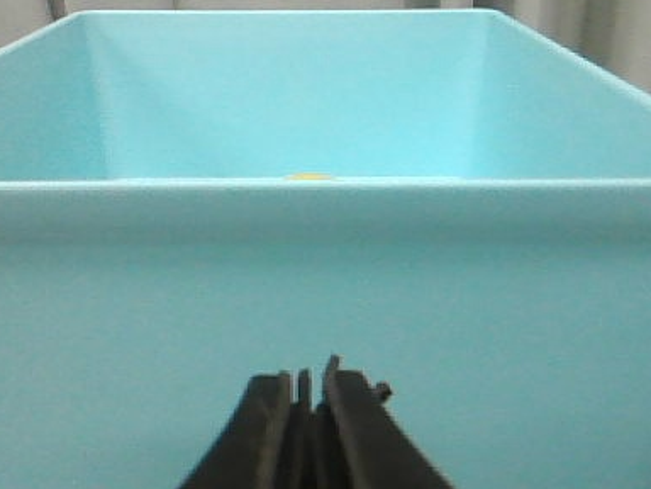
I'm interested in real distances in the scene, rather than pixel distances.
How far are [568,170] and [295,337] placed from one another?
0.551 ft

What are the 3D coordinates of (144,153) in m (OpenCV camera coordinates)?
(-0.108, -0.054, 0.494)

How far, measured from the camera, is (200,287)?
19.5 centimetres

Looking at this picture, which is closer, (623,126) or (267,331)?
(267,331)

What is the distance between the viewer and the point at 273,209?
0.186 metres

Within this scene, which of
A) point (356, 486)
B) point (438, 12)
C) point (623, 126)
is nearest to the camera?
point (356, 486)

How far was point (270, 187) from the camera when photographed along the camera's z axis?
183 millimetres

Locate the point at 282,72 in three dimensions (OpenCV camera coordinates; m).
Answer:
(-0.025, -0.099, 0.478)

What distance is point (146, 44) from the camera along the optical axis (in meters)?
0.471

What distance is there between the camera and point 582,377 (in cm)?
21.0

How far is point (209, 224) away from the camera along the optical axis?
0.187 meters

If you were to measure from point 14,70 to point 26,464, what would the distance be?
197 mm

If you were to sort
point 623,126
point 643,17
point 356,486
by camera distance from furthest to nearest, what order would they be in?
point 643,17 > point 623,126 > point 356,486

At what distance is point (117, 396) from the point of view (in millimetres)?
210

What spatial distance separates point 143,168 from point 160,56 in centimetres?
6.8

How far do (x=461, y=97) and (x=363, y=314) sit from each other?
311 mm

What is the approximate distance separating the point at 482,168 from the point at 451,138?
4.0cm

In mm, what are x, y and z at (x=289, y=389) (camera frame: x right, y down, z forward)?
(-5, 20, 116)

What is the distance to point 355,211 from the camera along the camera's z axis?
0.611 feet

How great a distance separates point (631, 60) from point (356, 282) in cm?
57.1

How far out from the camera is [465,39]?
47.5 cm

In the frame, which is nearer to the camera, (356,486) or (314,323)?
(356,486)

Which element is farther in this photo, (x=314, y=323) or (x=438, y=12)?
(x=438, y=12)
